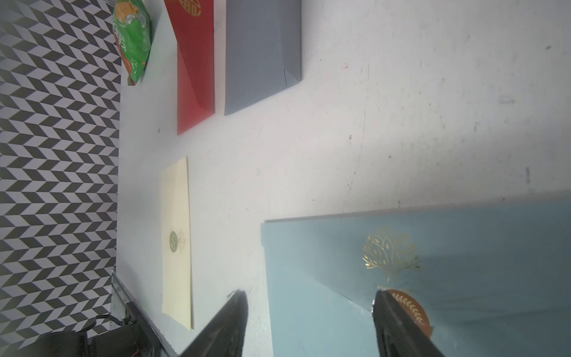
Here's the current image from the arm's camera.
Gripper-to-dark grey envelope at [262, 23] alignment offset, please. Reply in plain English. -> 0.036 meters left and 0.132 meters up to line up with the dark grey envelope at [262, 23].
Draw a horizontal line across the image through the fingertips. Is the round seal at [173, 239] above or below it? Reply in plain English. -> The round seal at [173, 239] appears above the fingertips in the image.
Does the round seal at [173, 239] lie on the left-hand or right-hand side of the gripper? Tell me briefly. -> My answer: left.
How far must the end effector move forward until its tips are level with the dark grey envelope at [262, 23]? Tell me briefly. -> About 0.167 meters, forward only.
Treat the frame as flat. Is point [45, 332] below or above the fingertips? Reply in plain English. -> Point [45, 332] appears below the fingertips in the frame.
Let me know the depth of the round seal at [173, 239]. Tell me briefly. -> 0.302 meters.
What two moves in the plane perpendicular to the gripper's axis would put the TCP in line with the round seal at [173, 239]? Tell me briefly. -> You'd move 0.193 meters left and 0.115 meters down.
